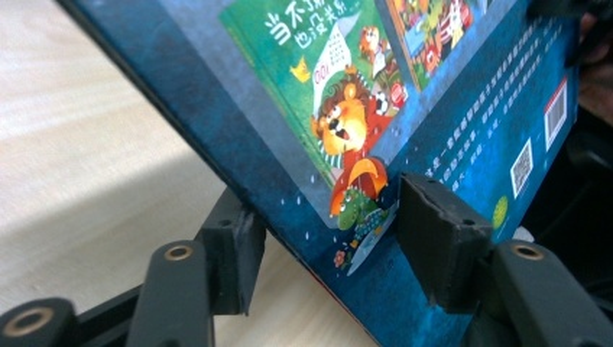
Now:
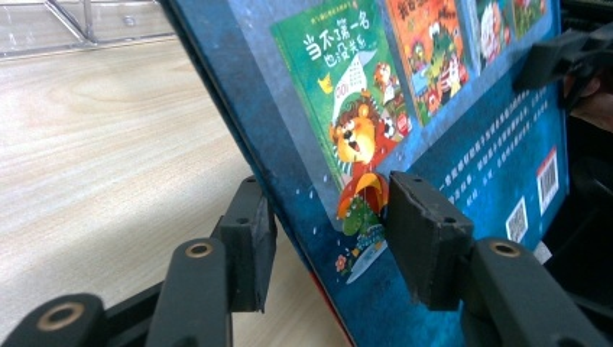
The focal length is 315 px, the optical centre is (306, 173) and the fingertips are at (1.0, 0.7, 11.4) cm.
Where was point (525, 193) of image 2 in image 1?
[532, 133]
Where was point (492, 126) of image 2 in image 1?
[498, 70]
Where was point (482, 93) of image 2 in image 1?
[488, 34]
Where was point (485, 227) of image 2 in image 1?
[489, 180]
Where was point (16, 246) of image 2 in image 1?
out of view
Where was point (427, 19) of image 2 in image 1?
out of view
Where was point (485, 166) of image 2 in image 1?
[490, 117]
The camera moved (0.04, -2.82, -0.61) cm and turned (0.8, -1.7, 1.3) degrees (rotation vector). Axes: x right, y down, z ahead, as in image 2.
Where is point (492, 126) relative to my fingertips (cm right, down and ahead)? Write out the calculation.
Same point in image 1: (498, 70)
Lens distortion: small
Without the rotation = (498, 70) rotated by (-0.8, 1.7, -1.3) degrees = (508, 68)
Disparity in y = 68 - 126 = -58 px
Pixels from centre = 68 - 173 = -105 px
Depth = (focal length × move down - pixels from centre × move ahead) / disparity = (315 × (-2.82) - (-105) × (-0.61)) / (-58) = (-888.3 - 64.05) / (-58) = -952.35 / (-58) = 16.4 cm
Right of the camera = (x - centre x) × depth / focal length = (492 - 306) × 16.4 / 315 = 9.7 cm
Down from the camera = (y - centre y) × depth / focal length = (126 - 173) × 16.4 / 315 = -2.4 cm
From the fingertips = (right, down, depth) - fingertips = (9.7, -2.4, 16.4) - (1.0, 0.7, 11.4) = (8.7, -3.1, 5.0) cm
Would closing now pinch that exact spot? no
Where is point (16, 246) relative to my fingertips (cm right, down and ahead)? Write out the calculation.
Same point in image 1: out of view, so can't triangulate
Depth by eye ≈ 13.1 cm
Right of the camera ≈ -12.2 cm
Down from the camera ≈ 3.1 cm
From the fingertips = (right, down, depth) - fingertips = (-12.2, 3.1, 13.1) - (1.0, 0.7, 11.4) = (-13.2, 2.4, 1.7) cm
Would closing now pinch that exact spot? no
